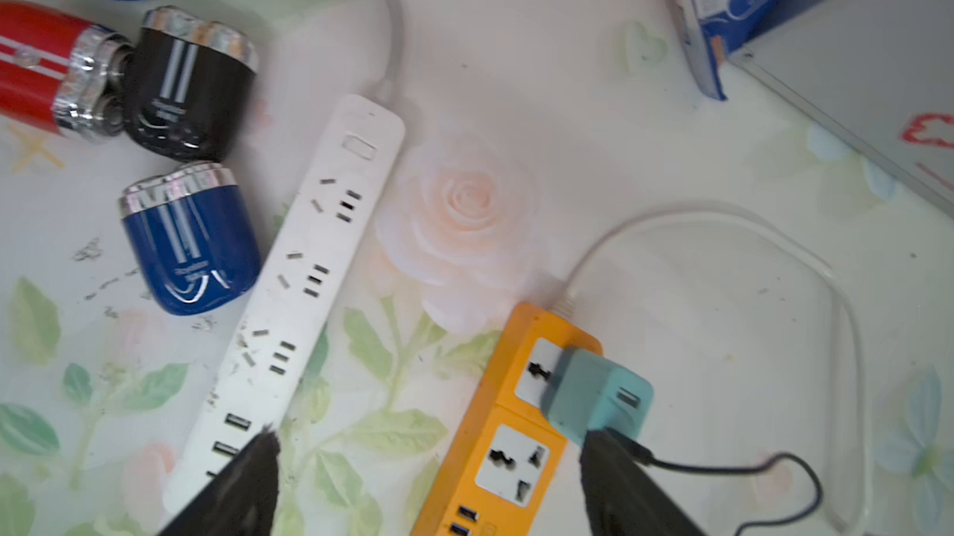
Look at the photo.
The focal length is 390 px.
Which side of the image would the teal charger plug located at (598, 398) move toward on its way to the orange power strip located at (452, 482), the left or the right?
left
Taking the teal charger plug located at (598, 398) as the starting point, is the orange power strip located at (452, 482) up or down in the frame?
down
